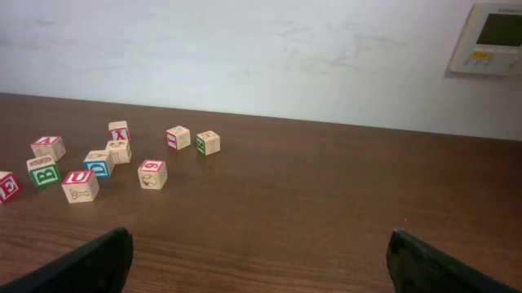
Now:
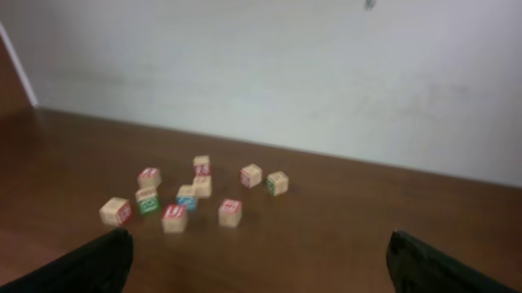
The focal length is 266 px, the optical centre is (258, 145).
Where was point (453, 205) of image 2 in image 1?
[378, 150]
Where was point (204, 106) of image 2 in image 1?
[119, 69]
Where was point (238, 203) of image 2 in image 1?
[161, 163]
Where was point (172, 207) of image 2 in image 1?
[75, 174]
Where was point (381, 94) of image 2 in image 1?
[309, 47]
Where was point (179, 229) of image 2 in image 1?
[86, 198]
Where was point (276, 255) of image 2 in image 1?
[209, 211]
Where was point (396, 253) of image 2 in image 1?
on the gripper
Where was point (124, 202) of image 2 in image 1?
[6, 174]
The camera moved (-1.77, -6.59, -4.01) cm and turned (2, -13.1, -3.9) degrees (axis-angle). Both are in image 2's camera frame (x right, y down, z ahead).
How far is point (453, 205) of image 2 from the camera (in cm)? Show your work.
Same point in image 1: (378, 150)
Lens distortion: small
With the camera's turn undone = (378, 150) rotated by (-2, 13.1, 3.9) degrees = (460, 172)
Shift in y = 172 - 205 = -33 px
Pixels from centre = 172 - 145 = 27 px
Depth = (focal length * move down - pixels from centre * move ahead) / shift = (266 * (-6.59) - 27 * (-4.01)) / (-33) = (-1752.94 - (-108.27)) / (-33) = -1644.67 / (-33) = 49.8 cm
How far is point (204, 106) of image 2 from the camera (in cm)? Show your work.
Same point in image 1: (119, 69)
Lens distortion: small
With the camera's turn undone = (119, 69) rotated by (-2, 13.1, 3.9) degrees = (195, 78)
Shift in y = 78 - 106 = -28 px
Pixels from centre = 78 - 145 = -67 px
Depth = (focal length * move down - pixels from centre * move ahead) / shift = (266 * (-6.59) - (-67) * (-4.01)) / (-28) = (-1752.94 - 268.67) / (-28) = -2021.61 / (-28) = 72.2 cm
